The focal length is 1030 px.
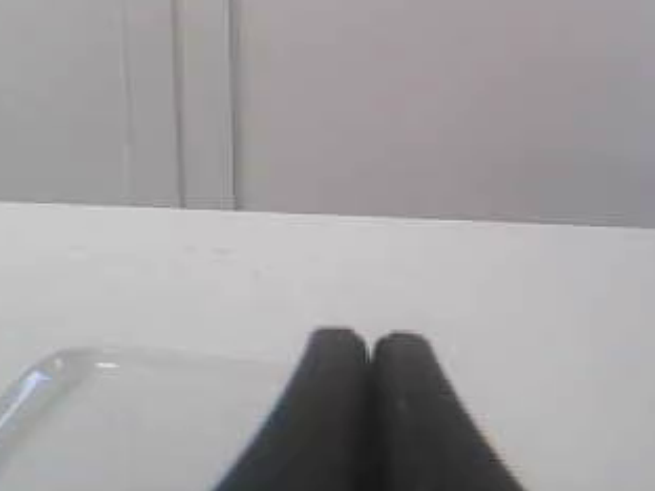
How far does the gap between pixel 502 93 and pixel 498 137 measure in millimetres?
50

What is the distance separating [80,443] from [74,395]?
0.04m

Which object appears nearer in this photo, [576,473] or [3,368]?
[576,473]

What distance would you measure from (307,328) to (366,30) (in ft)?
1.81

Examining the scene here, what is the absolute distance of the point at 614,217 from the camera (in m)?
1.14

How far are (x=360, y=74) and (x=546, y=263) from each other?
0.47 m

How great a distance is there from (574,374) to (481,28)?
59.3 cm

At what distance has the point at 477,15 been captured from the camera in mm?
1064

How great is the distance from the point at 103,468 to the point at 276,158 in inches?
27.34

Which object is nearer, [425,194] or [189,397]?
[189,397]

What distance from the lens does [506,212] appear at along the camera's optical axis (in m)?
1.15

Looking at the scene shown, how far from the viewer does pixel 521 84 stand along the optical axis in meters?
1.09

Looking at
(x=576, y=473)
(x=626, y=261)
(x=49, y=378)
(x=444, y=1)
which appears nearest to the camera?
(x=576, y=473)

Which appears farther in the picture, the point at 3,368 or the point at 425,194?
the point at 425,194

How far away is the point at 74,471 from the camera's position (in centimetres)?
48.3

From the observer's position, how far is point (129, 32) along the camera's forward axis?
110.6cm

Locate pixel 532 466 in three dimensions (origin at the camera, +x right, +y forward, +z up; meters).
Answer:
(0.093, 0.482, -0.100)

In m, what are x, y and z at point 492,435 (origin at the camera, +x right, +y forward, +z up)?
(0.079, 0.506, -0.090)

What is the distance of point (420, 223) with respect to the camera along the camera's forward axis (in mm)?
749

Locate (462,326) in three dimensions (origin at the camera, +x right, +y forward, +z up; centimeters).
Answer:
(7.9, 60.6, -4.7)

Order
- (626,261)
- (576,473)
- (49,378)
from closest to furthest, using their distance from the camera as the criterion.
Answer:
(576,473)
(49,378)
(626,261)

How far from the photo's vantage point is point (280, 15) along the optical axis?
42.58 inches

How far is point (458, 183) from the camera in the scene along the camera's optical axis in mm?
1141
